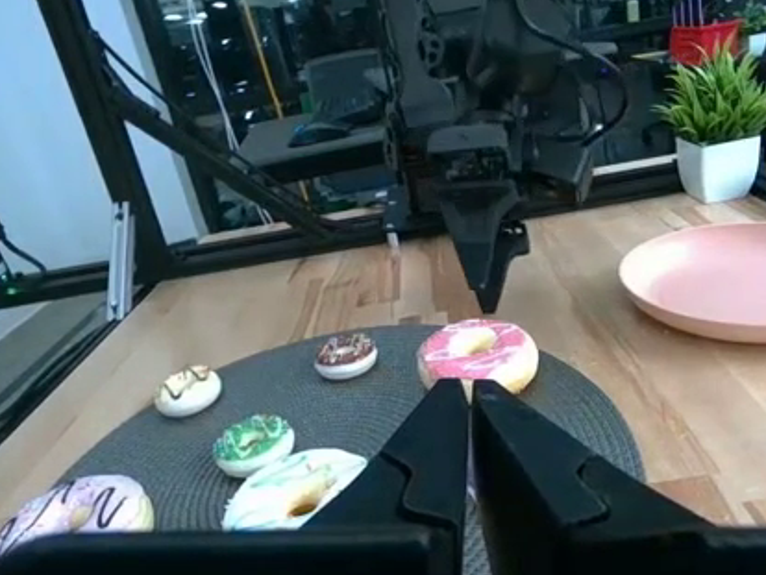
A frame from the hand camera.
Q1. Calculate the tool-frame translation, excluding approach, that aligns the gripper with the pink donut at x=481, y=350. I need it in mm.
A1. right by 37; down by 127

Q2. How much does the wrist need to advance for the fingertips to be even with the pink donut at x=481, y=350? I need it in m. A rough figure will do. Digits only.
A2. 0.29

